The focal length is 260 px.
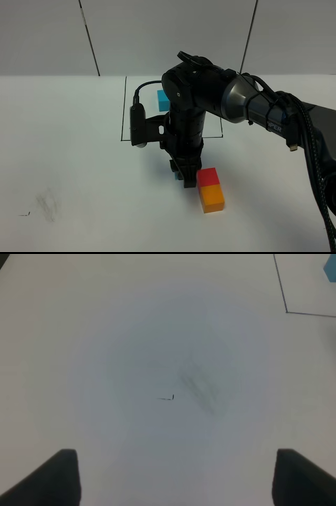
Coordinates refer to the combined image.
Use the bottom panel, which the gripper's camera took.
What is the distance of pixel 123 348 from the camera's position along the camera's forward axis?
16.64 inches

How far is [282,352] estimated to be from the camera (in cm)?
42.1

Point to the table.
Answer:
[157,332]

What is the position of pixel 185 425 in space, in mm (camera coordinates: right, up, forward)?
(25, -76, 351)

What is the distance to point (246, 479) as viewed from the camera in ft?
1.034

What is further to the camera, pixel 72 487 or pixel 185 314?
pixel 185 314

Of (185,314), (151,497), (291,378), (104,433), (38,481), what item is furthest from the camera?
(185,314)

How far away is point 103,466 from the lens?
322mm

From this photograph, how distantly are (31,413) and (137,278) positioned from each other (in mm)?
313

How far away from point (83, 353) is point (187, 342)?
17.0 cm

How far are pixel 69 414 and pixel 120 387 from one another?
0.078 meters

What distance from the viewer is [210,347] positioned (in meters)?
0.426

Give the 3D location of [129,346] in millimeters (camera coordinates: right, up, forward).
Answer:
(-62, 37, 424)

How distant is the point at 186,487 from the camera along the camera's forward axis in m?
0.310

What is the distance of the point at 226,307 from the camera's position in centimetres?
48.1

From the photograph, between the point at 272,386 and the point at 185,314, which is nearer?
the point at 272,386

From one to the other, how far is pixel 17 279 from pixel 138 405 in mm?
364

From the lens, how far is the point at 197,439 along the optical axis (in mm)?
340
